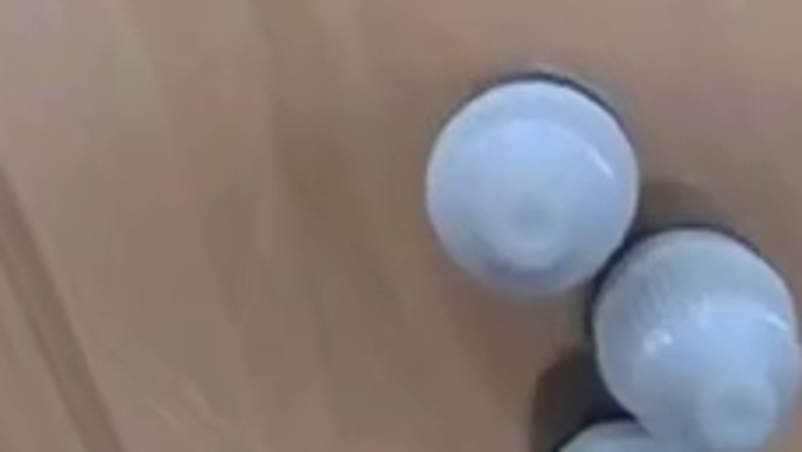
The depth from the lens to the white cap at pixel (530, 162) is 0.090 meters.
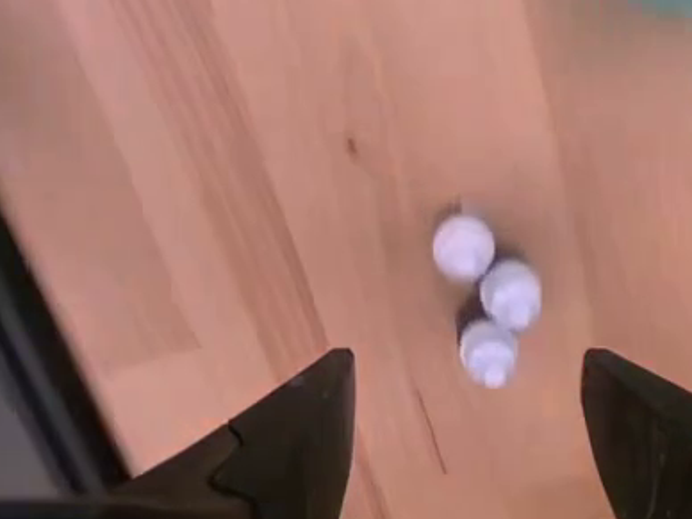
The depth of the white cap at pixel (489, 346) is 0.170 meters.
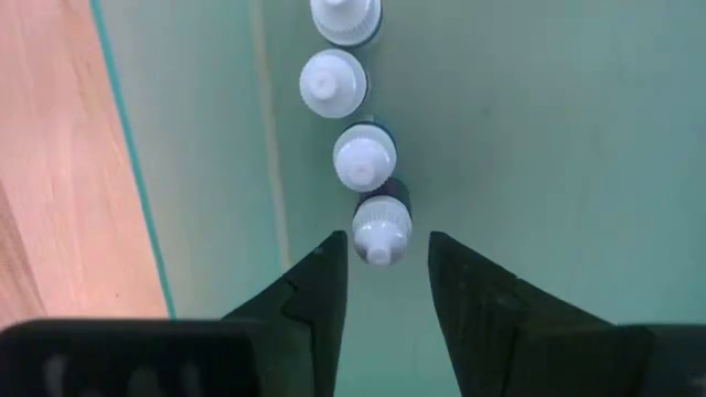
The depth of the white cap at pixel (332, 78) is 0.084 meters.
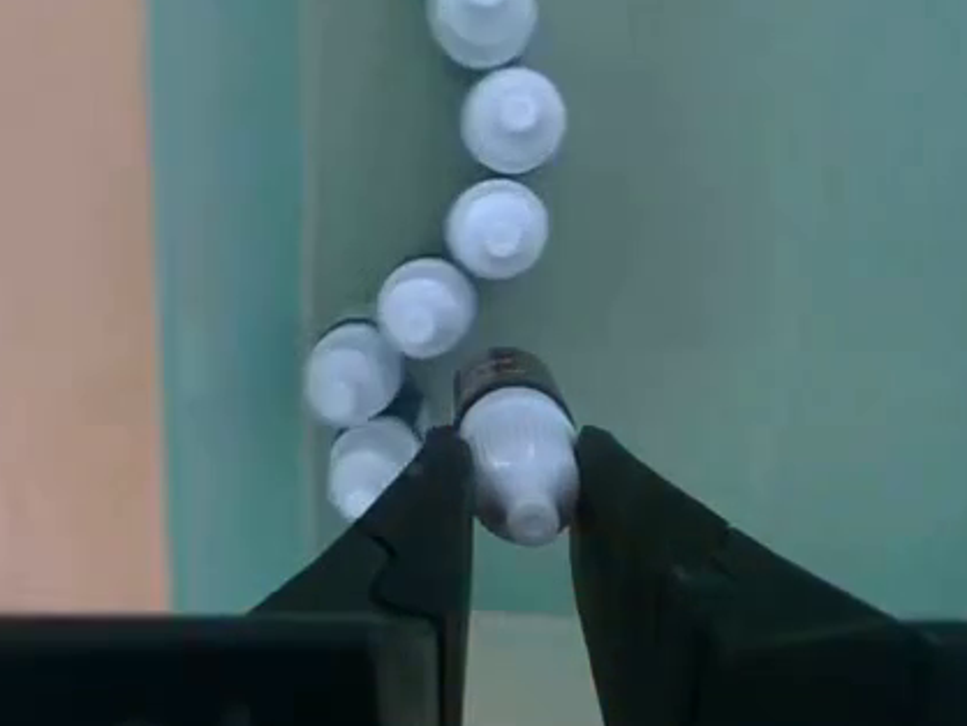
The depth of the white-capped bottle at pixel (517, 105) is 0.121 meters.
